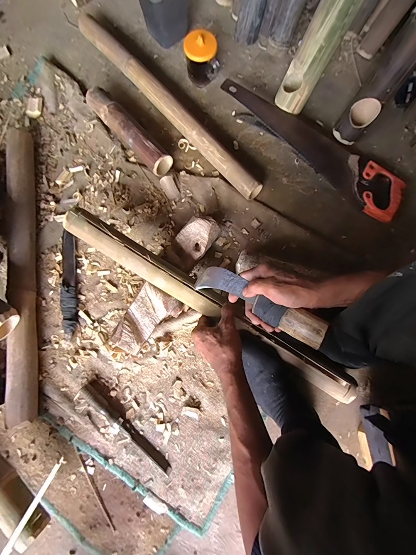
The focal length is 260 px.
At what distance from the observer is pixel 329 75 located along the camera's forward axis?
68.4cm

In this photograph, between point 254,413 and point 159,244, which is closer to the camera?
point 254,413

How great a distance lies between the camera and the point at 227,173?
1.967 ft

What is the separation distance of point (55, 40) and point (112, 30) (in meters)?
0.16

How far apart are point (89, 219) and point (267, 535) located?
0.52 metres

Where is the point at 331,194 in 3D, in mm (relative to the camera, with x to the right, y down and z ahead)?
(294, -197, 609)

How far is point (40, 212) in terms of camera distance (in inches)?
24.01

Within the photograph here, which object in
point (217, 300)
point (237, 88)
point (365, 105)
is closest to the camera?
point (217, 300)

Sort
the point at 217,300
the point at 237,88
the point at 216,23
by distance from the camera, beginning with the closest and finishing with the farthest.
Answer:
the point at 217,300, the point at 237,88, the point at 216,23

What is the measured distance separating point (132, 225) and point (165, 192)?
114mm

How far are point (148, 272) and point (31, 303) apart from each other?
273mm

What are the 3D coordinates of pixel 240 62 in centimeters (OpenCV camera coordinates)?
(8.7, -57.7, 68.7)

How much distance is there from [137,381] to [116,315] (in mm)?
150

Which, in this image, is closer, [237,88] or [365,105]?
[365,105]

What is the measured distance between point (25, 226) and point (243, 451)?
2.028 feet

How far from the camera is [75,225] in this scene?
19.59 inches

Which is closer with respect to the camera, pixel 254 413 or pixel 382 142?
pixel 254 413

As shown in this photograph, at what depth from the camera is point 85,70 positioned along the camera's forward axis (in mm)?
687

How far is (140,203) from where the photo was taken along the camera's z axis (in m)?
0.62

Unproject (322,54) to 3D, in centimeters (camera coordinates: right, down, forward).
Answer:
(23.1, -45.0, 51.5)

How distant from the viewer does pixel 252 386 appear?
499 mm

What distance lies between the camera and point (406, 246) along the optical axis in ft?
1.94

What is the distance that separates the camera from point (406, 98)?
62.8cm
